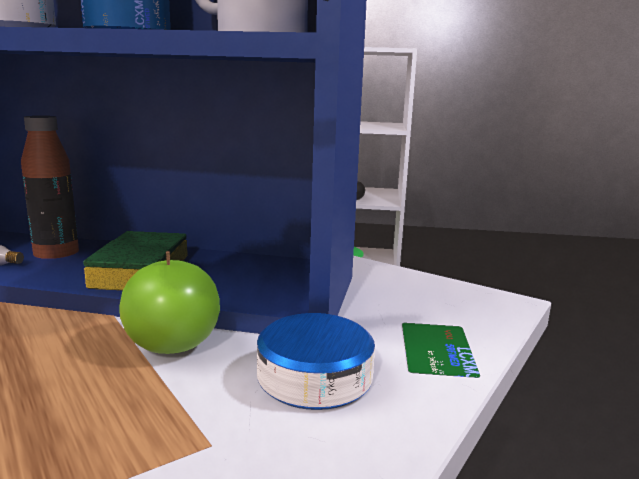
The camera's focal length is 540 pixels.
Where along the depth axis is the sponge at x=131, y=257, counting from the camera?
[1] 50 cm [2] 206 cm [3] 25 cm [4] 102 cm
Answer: [1]
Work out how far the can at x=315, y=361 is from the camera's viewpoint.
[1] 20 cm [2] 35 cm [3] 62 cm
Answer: [2]
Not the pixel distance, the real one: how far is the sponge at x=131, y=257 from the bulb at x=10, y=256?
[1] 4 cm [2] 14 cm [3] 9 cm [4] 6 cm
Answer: [2]
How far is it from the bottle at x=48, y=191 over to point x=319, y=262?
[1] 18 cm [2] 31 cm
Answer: [2]
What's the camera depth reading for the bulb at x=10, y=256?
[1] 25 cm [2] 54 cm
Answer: [2]
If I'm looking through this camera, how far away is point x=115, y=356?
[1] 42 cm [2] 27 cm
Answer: [1]
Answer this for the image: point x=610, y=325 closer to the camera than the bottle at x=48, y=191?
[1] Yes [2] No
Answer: [2]
